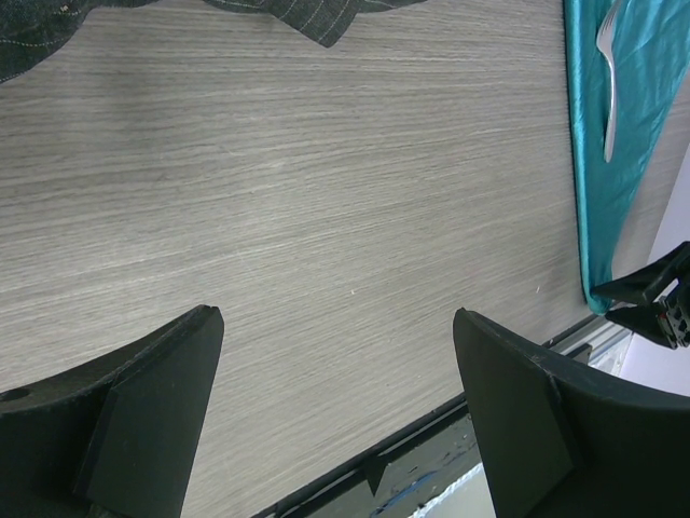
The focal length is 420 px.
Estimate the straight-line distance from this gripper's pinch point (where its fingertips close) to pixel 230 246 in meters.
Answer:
0.112

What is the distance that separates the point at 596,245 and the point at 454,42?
0.370m

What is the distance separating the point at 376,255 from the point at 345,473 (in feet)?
0.723

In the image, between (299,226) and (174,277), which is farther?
(299,226)

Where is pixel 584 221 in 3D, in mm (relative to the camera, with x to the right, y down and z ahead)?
(276, -46, 485)

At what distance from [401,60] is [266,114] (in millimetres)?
98

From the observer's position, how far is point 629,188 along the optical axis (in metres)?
0.535

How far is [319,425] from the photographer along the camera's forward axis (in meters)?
0.341

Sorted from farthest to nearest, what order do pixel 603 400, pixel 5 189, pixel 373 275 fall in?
pixel 373 275 > pixel 5 189 > pixel 603 400

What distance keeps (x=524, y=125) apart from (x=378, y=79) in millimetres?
170

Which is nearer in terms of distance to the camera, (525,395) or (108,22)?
(525,395)

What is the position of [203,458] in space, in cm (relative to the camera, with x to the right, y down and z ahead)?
(-9.6, 13.1, 28.1)

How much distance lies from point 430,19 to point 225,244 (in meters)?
0.190

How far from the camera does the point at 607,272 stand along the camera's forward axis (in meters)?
0.580

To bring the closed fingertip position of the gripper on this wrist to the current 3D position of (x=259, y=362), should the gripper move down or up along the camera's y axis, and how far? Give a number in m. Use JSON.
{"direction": "down", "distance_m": 0.049}

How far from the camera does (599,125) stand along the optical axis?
437mm

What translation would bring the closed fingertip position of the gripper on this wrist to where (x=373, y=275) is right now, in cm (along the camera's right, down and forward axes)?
(2.4, -0.8, 16.7)

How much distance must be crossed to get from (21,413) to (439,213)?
31.0 cm

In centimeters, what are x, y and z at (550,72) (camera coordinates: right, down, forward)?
(17.5, -16.1, 35.9)

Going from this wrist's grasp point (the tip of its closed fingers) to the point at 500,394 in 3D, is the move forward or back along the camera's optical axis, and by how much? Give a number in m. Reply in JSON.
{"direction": "back", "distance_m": 0.045}

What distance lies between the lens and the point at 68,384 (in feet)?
0.252

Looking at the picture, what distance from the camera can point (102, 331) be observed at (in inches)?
8.38

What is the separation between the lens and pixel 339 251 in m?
0.288

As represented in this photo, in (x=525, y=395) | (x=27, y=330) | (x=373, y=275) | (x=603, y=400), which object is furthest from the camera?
(x=373, y=275)

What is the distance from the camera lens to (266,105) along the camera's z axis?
222 mm

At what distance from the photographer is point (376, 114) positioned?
26.7 centimetres

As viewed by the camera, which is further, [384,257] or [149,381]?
[384,257]
